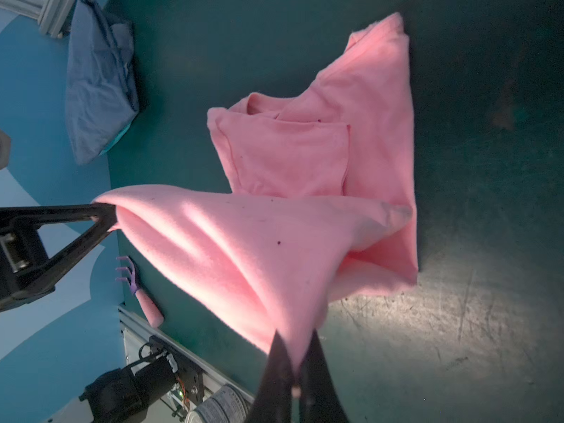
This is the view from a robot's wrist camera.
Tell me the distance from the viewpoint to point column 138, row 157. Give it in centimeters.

49.7 cm

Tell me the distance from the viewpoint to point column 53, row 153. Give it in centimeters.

57.5 cm

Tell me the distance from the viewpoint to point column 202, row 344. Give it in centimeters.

43.2 cm

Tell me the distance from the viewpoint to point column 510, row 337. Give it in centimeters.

17.3 cm

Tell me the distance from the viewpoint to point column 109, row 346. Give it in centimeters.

67.9 cm

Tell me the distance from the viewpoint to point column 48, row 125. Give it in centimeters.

56.7 cm

